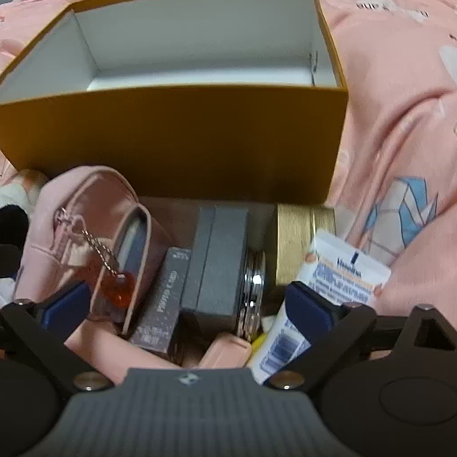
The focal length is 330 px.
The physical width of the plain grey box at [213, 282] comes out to 3.1 cm.
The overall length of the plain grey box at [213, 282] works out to 8.2 cm.
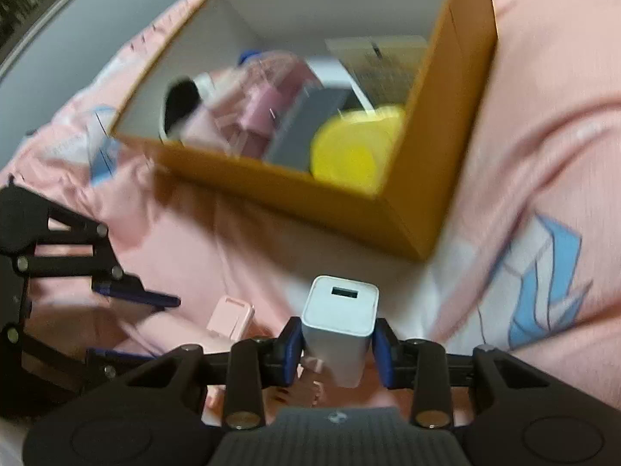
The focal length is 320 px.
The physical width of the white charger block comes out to 2.6 cm.
